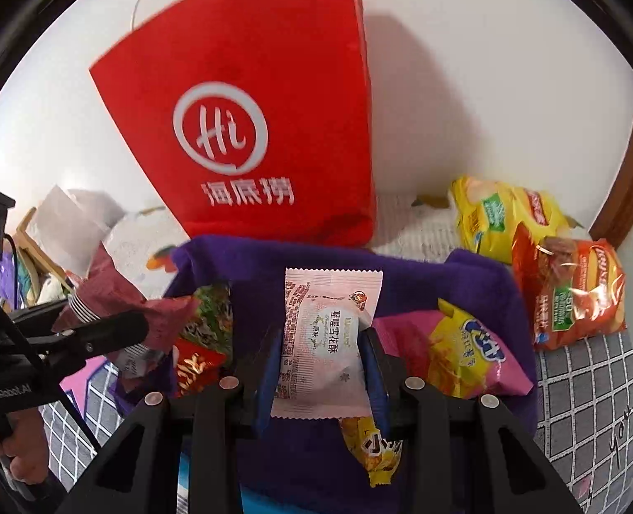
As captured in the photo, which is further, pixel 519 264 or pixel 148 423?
pixel 519 264

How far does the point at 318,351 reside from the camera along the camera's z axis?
0.336 feet

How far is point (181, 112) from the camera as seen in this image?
156 millimetres

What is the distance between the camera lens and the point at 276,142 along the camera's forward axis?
0.174 m

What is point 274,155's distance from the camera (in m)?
0.184

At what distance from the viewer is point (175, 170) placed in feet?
0.683

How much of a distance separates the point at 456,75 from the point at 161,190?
0.345 metres

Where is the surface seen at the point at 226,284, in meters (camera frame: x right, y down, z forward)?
(-0.081, 0.024, 0.219)

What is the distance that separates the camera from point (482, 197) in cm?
22.4

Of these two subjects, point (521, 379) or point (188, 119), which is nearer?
point (521, 379)

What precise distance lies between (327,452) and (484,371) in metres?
0.125

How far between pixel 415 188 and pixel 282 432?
32.3 cm

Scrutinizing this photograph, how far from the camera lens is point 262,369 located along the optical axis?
3.29 inches

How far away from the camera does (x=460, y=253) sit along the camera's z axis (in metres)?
0.212

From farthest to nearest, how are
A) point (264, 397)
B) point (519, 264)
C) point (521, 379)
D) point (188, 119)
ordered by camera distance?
point (519, 264) → point (188, 119) → point (521, 379) → point (264, 397)

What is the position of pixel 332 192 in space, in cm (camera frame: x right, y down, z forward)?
(1.3, -5.3, 20.7)

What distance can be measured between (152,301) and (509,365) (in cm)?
22.3

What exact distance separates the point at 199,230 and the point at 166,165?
0.310ft

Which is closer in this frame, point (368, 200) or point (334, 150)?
point (334, 150)

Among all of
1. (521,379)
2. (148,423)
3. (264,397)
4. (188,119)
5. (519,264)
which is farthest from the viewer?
(519,264)

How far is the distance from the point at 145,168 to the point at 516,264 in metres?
0.375

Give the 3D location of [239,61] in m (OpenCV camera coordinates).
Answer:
(-0.050, -0.126, 0.124)

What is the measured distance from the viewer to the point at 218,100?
0.486 feet
